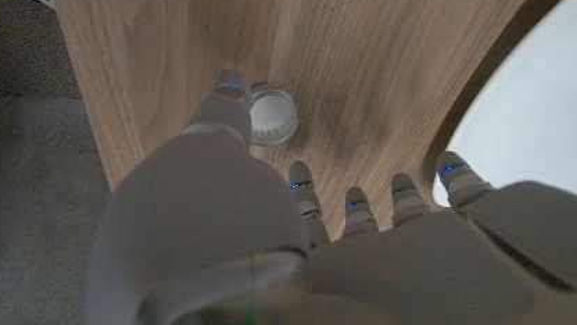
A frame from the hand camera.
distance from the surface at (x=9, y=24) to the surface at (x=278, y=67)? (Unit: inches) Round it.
43 inches

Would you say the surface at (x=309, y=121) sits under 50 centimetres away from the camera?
yes

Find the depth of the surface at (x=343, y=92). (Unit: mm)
203 millimetres

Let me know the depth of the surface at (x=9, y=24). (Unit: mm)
837 millimetres

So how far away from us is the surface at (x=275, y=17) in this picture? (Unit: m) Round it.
0.16 metres

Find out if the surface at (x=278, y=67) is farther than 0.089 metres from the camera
yes

